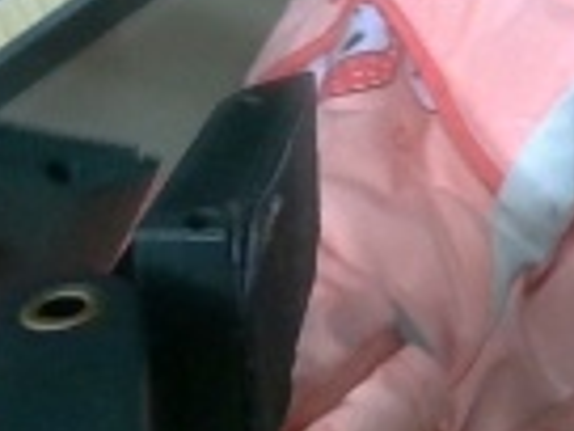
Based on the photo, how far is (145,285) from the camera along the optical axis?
0.07 m

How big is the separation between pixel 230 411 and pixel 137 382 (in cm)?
1.4

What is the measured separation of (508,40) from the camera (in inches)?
5.61

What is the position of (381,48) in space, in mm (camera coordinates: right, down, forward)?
(16, -28, 151)

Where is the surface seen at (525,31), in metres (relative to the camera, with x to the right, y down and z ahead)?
(0.038, -0.029, 0.141)

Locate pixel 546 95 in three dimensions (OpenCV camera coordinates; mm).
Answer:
(40, -18, 135)

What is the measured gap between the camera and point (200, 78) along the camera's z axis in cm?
24.7

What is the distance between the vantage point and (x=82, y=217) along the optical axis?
3.46 inches

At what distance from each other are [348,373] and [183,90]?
0.14 m

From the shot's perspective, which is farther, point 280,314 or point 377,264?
point 377,264

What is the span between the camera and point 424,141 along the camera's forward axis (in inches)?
5.55

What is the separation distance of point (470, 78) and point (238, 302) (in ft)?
0.28

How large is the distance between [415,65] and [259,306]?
0.09 m

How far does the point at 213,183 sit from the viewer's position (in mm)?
75

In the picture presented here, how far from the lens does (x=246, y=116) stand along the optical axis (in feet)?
0.29

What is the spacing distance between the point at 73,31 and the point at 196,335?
0.16m

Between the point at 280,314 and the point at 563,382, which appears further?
the point at 563,382

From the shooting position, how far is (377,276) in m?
0.13

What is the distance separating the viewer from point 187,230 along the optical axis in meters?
0.07
